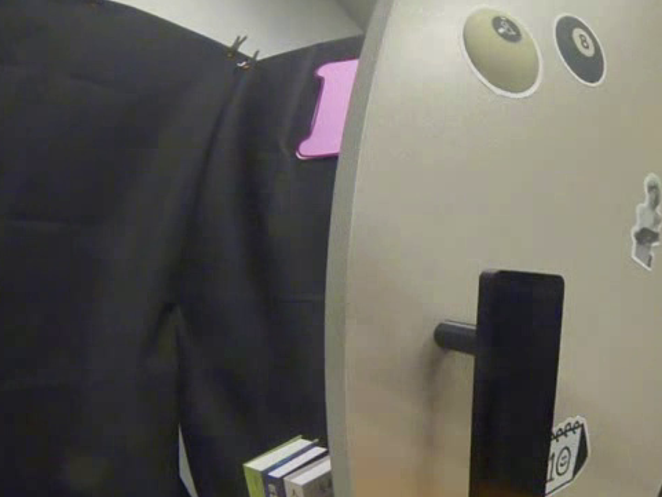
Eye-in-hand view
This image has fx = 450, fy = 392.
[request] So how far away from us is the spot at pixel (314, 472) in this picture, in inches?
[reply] The spot at pixel (314, 472) is at a depth of 23.2 inches.
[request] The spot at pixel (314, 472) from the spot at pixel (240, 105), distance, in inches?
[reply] The spot at pixel (240, 105) lies at a distance from the spot at pixel (314, 472) of about 42.1 inches.
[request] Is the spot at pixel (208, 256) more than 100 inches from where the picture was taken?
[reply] no
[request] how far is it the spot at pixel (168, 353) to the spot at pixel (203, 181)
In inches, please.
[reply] The spot at pixel (168, 353) and the spot at pixel (203, 181) are 19.4 inches apart.
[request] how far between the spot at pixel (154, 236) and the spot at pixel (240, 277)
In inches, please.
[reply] The distance of the spot at pixel (154, 236) from the spot at pixel (240, 277) is about 10.3 inches.
